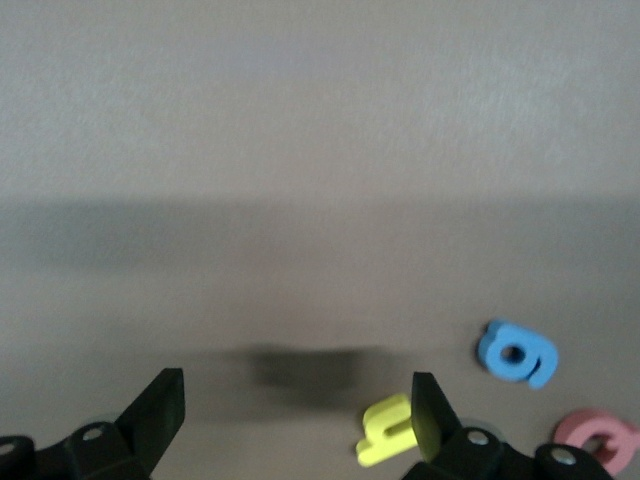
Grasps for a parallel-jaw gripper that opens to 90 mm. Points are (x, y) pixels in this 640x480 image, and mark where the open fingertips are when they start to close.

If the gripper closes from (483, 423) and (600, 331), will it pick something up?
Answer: No

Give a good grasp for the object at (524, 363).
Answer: [[497, 393], [534, 303]]

